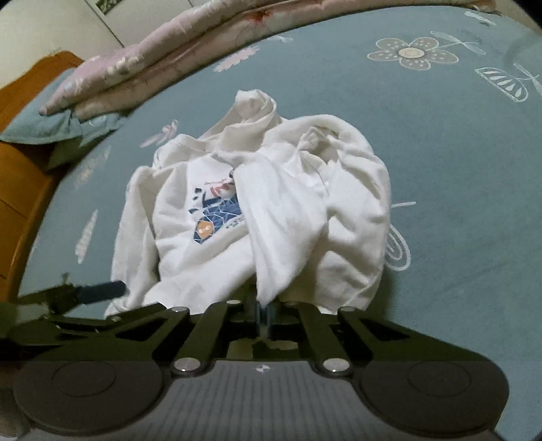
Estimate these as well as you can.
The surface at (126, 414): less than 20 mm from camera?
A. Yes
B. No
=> B. No
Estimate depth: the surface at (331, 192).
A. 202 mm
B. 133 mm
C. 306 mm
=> B. 133 mm
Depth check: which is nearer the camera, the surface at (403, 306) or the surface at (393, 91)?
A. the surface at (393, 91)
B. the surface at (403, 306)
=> B. the surface at (403, 306)
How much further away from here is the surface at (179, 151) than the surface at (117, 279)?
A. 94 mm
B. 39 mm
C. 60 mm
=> A. 94 mm
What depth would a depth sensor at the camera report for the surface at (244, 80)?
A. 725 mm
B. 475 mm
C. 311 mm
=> B. 475 mm
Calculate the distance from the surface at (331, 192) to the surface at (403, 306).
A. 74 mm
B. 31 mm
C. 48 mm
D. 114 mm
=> D. 114 mm
